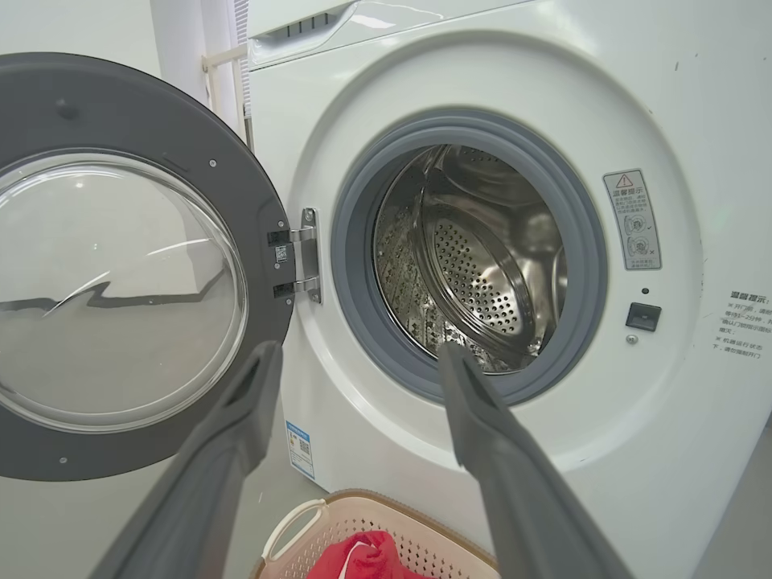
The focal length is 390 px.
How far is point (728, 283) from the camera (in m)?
0.275
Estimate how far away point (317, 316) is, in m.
0.622
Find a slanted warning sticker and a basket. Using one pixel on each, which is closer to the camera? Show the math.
Slanted warning sticker: at (625, 183), depth ≈ 31.4 cm
Basket: at (439, 553), depth ≈ 53.1 cm
Compare the depths: 31.4 < 53.1
Closer to the camera: slanted warning sticker
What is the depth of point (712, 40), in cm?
24.4
